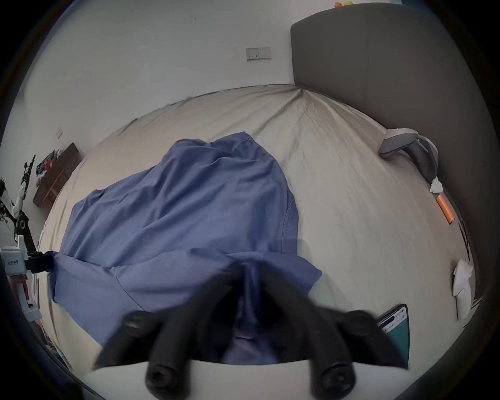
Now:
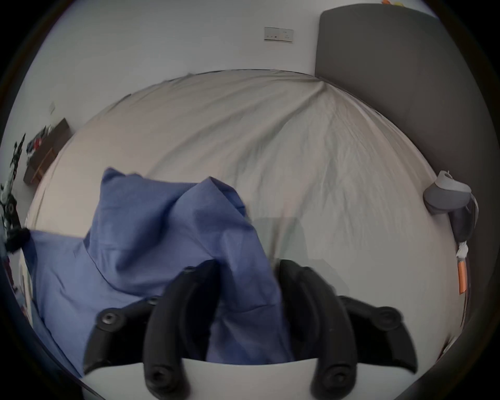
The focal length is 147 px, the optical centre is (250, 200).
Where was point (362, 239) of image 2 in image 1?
[316, 169]
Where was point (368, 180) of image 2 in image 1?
[321, 144]
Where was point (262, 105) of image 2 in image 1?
[253, 116]
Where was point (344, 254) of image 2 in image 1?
[304, 176]
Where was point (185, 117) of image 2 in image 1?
[204, 128]
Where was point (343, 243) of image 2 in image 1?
[303, 171]
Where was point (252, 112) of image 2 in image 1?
[247, 121]
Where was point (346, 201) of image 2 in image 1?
[304, 155]
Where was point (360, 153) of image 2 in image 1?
[317, 132]
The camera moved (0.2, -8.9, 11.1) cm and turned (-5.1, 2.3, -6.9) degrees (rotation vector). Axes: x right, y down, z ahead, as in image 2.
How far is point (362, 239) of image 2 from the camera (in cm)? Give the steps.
In image 1: (316, 169)
Lens distortion: too large to triangulate
Depth ≈ 10.3 cm
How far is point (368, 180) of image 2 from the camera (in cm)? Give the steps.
In image 1: (321, 144)
Lens distortion: too large to triangulate
Depth ≈ 13.7 cm
